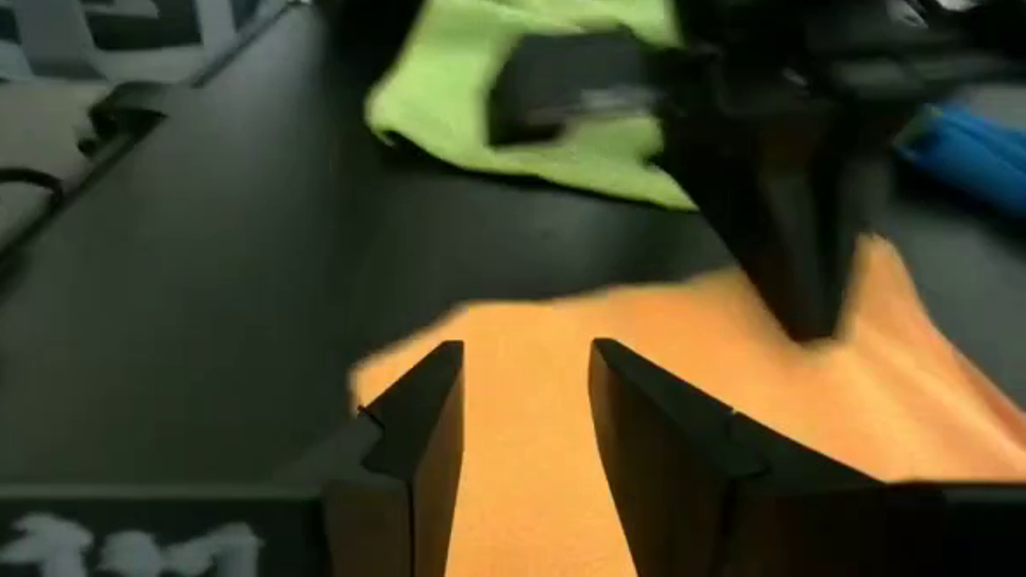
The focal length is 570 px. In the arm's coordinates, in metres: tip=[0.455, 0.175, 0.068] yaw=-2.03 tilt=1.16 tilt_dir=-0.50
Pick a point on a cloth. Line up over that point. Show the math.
Cloth: pixel (877, 394)
Where the gripper would land: (488, 510)
Offset right in the image ~ 0.133 m
Offset up in the image ~ 0.041 m
Image right, in the arm's axes = (cos(yaw), sin(yaw)) = (cos(-2.03), sin(-2.03)) = (-0.443, -0.896)
Image up, in the arm's axes = (-sin(yaw), cos(yaw)) = (0.896, -0.443)
Move = offset right * image right + offset up * image up = 0.133 * (-0.443, -0.896) + 0.041 * (0.896, -0.443) = (-0.022, -0.137) m
Goal = tip + move = (0.455, 0.175) + (-0.022, -0.137) = (0.433, 0.038) m
Length of the move = sqrt((-0.022)**2 + (-0.137)**2) = 0.139 m
Already lined up (within 0.02 m)? 0.139 >= 0.02, so no
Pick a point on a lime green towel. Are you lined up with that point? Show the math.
Lime green towel: pixel (452, 77)
Where the gripper would land: (488, 510)
Offset right in the image ~ -0.018 m
Offset up in the image ~ 0.228 m
Image right, in the arm's axes = (cos(yaw), sin(yaw)) = (cos(-2.03), sin(-2.03)) = (-0.443, -0.896)
Image up, in the arm's axes = (-sin(yaw), cos(yaw)) = (0.896, -0.443)
Move = offset right * image right + offset up * image up = -0.018 * (-0.443, -0.896) + 0.228 * (0.896, -0.443) = (0.212, -0.085) m
Goal = tip + move = (0.455, 0.175) + (0.212, -0.085) = (0.667, 0.090) m
Length of the move = sqrt(0.212**2 + (-0.085)**2) = 0.228 m
Lined up (within 0.02 m)? 0.228 >= 0.02, so no
